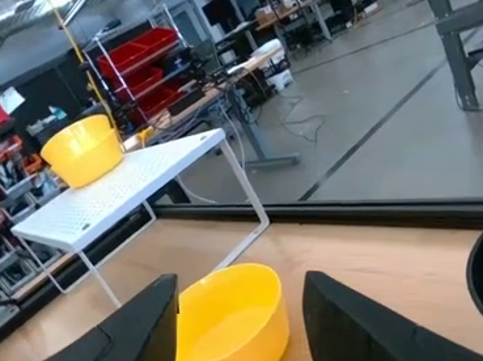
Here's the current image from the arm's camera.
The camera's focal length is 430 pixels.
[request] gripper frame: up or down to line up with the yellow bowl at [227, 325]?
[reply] In gripper coordinates, pointing straight at the yellow bowl at [227, 325] requires the gripper to move down.
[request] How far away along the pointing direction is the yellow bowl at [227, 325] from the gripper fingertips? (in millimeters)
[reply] Along the gripper's pointing direction, the yellow bowl at [227, 325] lies ahead of the fingertips by 234 millimeters.
